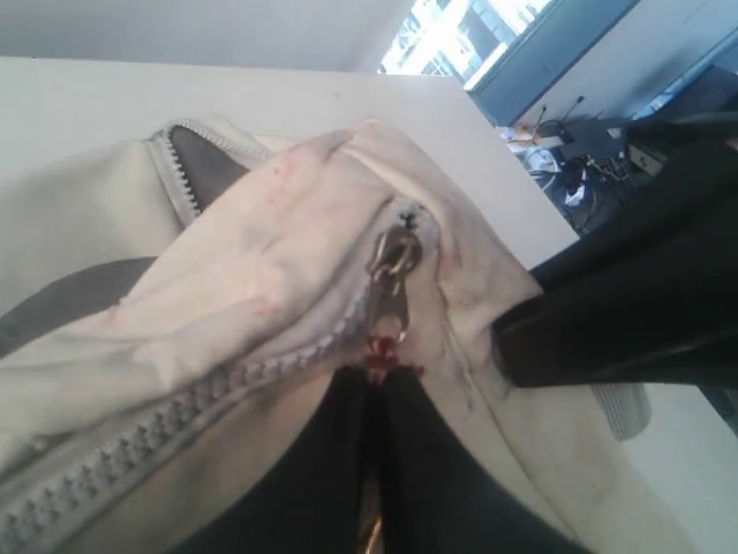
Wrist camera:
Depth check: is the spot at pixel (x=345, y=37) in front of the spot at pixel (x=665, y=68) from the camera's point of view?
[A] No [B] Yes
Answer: B
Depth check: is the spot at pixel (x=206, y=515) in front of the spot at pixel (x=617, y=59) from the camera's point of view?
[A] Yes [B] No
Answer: A
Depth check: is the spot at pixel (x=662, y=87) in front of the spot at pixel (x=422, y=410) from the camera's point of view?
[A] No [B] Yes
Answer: A
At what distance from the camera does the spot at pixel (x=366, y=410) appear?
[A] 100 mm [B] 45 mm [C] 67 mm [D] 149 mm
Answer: A
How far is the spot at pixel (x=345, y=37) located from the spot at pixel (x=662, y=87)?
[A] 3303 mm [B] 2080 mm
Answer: B
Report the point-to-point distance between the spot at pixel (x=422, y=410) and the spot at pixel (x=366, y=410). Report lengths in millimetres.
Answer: 10 mm
